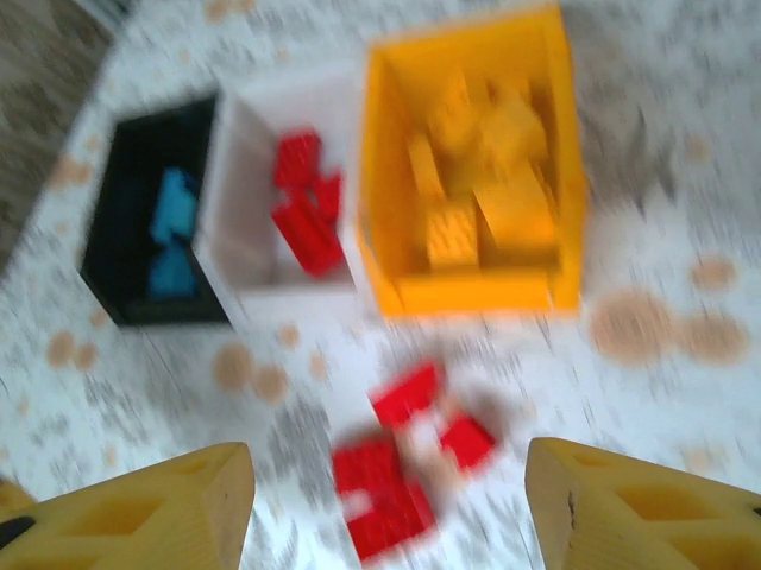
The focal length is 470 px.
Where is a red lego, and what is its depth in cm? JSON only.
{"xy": [297, 163], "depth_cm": 38.3}
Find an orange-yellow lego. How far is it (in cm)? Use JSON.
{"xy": [497, 125], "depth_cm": 29.0}
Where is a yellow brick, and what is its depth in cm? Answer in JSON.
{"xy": [421, 153], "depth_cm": 32.3}
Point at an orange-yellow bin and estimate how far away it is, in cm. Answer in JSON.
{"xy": [521, 44], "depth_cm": 28.9}
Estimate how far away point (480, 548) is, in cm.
27.4
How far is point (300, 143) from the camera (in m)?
0.388
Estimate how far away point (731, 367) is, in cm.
25.3
